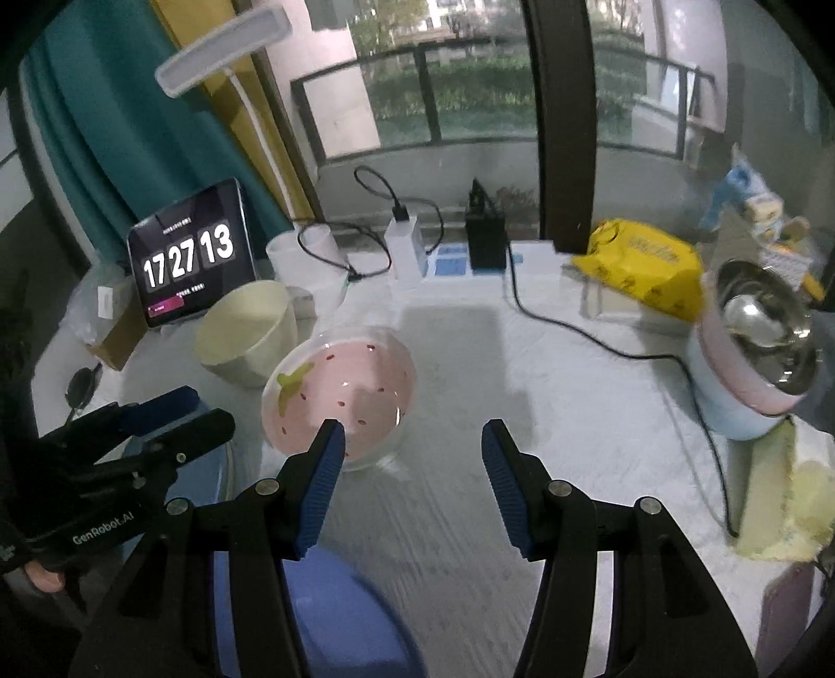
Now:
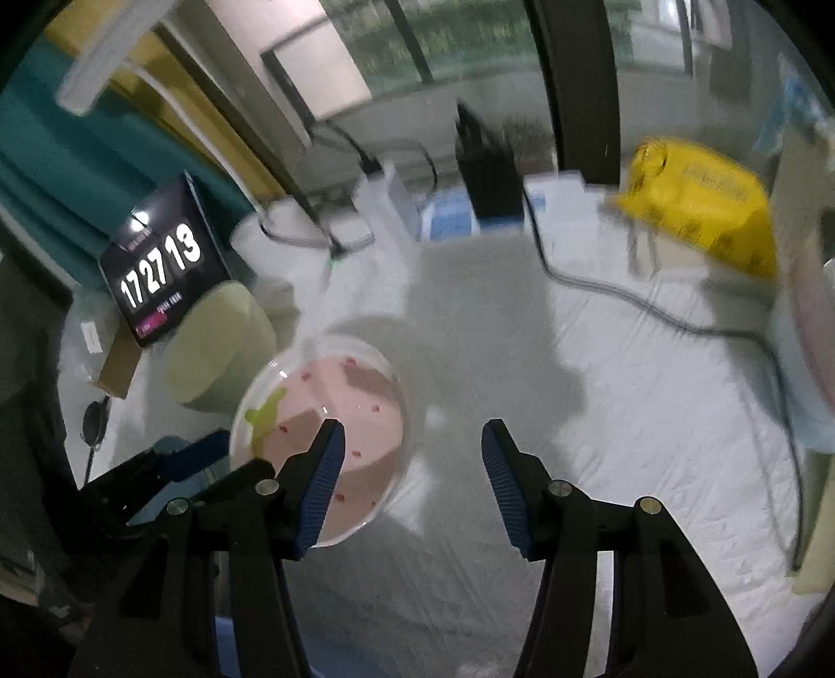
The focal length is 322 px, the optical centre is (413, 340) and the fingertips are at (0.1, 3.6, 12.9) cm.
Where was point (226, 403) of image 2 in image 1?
[251, 375]
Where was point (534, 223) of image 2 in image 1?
[513, 272]
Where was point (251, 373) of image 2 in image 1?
[276, 355]
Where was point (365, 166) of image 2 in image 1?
[396, 211]
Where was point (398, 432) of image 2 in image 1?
[396, 409]
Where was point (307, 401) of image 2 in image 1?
[327, 376]
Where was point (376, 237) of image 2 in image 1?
[391, 268]
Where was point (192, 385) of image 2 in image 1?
[217, 355]
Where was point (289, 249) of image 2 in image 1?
[317, 265]
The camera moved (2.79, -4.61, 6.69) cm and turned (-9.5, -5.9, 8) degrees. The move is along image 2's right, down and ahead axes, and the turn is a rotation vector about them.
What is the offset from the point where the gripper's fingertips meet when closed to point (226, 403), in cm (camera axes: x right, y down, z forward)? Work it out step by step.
Same point in image 1: (251, 375)
Lens distortion: too large to triangulate
Estimated depth ≈ 22.2 cm
Right of the camera ≈ -14.9 cm
Down from the camera ≈ 5.0 cm
From the fingertips = (right, down, depth) - fingertips = (-14.9, 5.0, 22.2) - (0.1, 3.6, 12.9) = (-15.0, 1.4, 9.3) cm
Would the fingertips close on that exact spot? no
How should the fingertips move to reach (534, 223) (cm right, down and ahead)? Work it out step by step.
Same point in image 1: (513, 272)
Lens distortion: too large to triangulate
Estimated depth ≈ 21.0 cm
Right of the camera ≈ 8.7 cm
Down from the camera ≈ -8.5 cm
From the fingertips = (right, down, depth) - fingertips = (8.7, -8.5, 21.0) - (0.1, 3.6, 12.9) = (8.6, -12.1, 8.1) cm
Would the fingertips close on that exact spot? no
